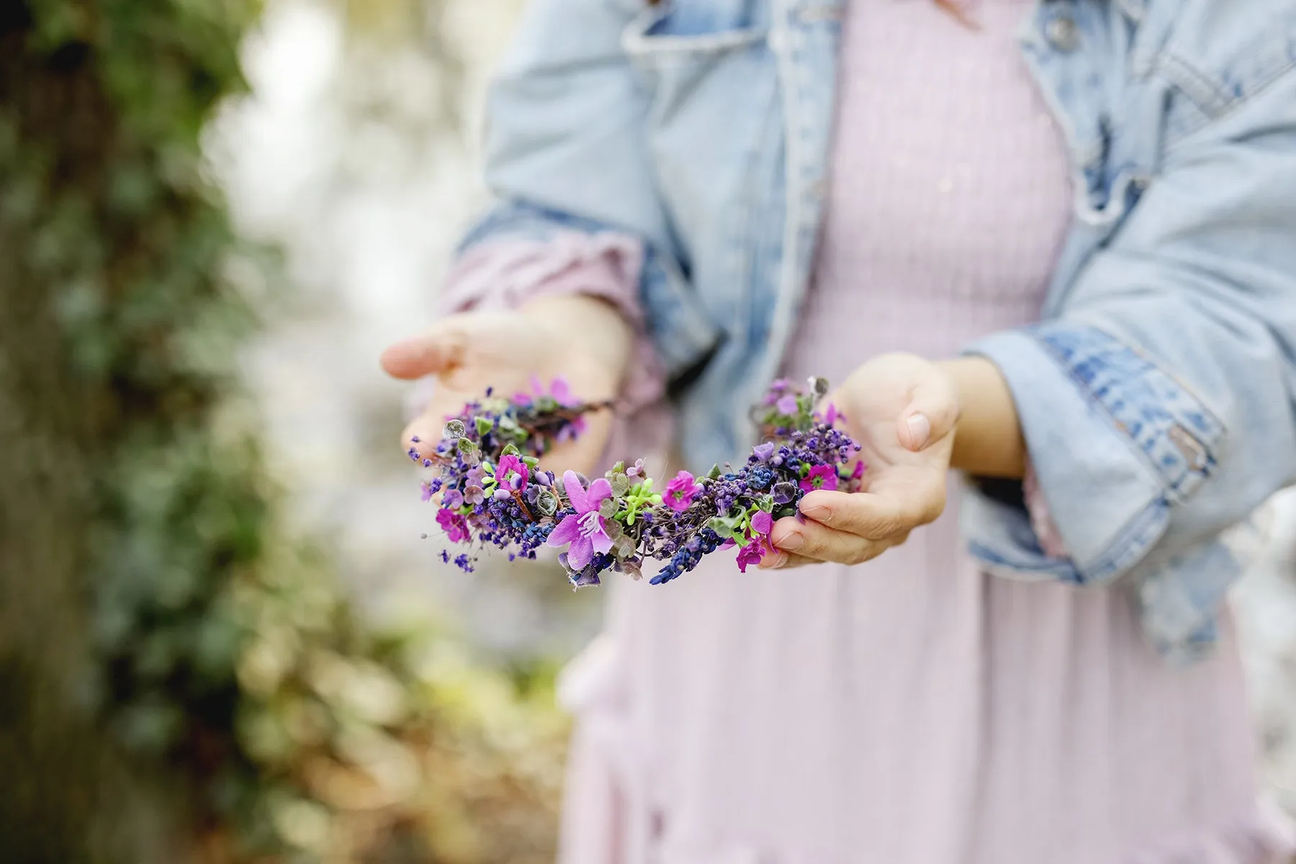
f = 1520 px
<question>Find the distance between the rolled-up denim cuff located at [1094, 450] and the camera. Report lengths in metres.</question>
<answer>roughly 0.714 m</answer>
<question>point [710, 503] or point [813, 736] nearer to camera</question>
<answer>point [710, 503]</answer>
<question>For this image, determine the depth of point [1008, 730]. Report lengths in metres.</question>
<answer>roughly 0.812 m</answer>
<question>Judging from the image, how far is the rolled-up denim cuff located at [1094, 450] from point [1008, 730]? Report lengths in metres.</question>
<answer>roughly 0.180 m</answer>
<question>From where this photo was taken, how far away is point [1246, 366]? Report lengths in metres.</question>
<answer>roughly 0.720 m</answer>
